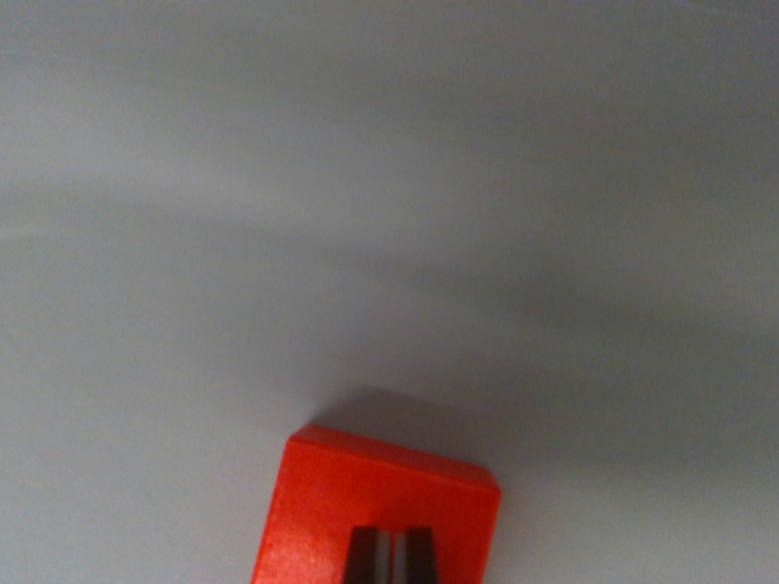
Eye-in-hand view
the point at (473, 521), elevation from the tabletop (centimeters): 2.0
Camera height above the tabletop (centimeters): 16.9
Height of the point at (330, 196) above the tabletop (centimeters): 0.0
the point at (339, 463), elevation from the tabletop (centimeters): 2.0
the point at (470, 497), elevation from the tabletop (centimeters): 1.9
